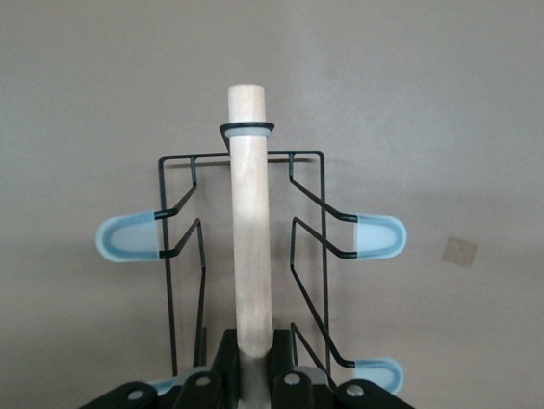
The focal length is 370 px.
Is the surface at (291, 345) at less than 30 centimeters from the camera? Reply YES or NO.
YES
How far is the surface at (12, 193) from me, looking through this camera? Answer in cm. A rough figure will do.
around 33 centimeters
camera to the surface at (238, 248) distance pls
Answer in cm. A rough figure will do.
around 14 centimeters
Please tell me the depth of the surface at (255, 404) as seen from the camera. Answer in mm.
around 139 millimeters
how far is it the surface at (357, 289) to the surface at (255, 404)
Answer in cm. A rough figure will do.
around 22 centimeters
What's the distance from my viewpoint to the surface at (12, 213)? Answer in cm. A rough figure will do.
around 33 centimeters
